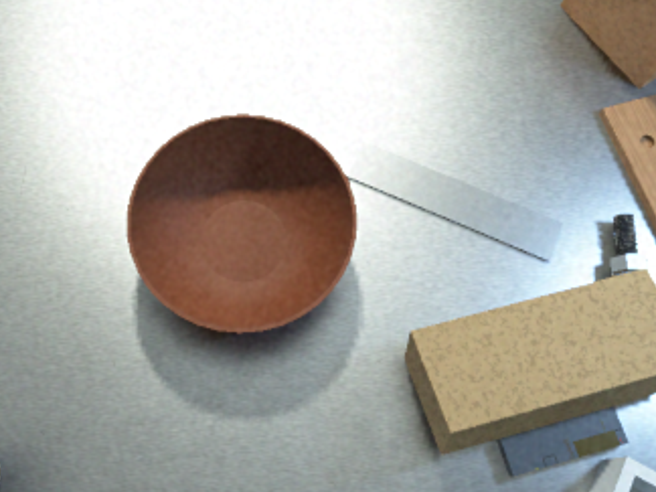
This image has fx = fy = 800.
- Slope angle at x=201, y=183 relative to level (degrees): 42
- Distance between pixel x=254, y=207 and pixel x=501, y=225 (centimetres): 19.6
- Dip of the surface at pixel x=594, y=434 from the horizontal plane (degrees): 0
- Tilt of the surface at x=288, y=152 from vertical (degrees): 29
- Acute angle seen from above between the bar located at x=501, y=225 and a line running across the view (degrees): 23
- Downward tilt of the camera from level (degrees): 72
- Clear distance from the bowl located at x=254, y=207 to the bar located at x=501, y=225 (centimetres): 3.8
